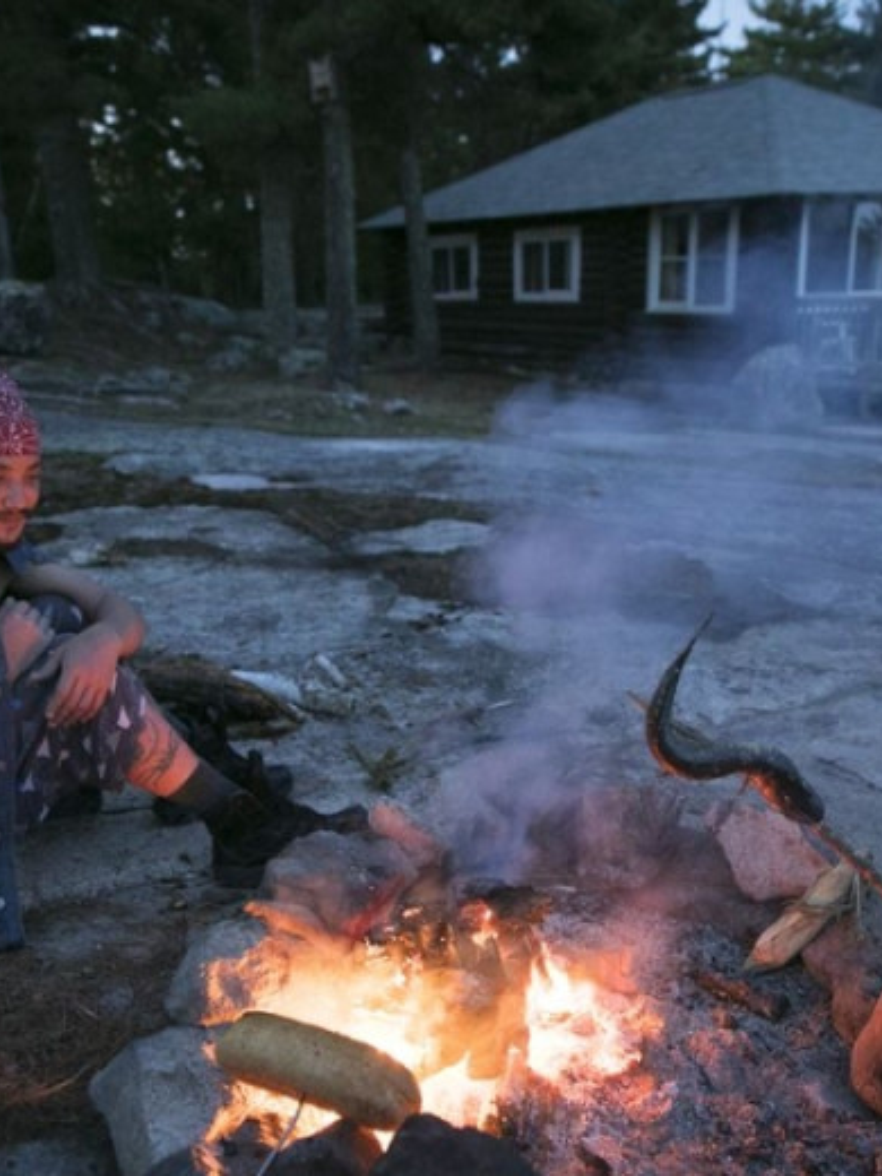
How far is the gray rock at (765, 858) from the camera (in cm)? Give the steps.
Endpoints: (728, 813), (801, 894)
Physical size ~ 24.6 cm
Apparent size = sqrt((801 - 728)**2 + (894 - 813)**2) = 109 px
Focal length ~ 1140 px
Distance = focal length * physical size / apparent size = 1140 * 24.6 / 109 = 257.3 cm
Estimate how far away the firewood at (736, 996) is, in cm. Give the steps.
Endpoints: (694, 974), (784, 1012)
Physical size ~ 19.7 cm
Apparent size = sqrt((784 - 694)**2 + (1012 - 974)**2) = 98 px
Distance = focal length * physical size / apparent size = 1140 * 19.7 / 98 = 229.2 cm
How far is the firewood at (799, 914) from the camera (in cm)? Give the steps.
Endpoints: (751, 971), (856, 870)
Physical size ~ 30.4 cm
Apparent size = sqrt((856 - 751)**2 + (971 - 870)**2) = 146 px
Distance = focal length * physical size / apparent size = 1140 * 30.4 / 146 = 237.4 cm
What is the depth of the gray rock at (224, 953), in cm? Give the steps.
Endpoints: (235, 917), (191, 1025)
Physical size ~ 23.3 cm
Apparent size = sqrt((235 - 191)**2 + (1025 - 917)**2) = 117 px
Distance = focal length * physical size / apparent size = 1140 * 23.3 / 117 = 227.0 cm
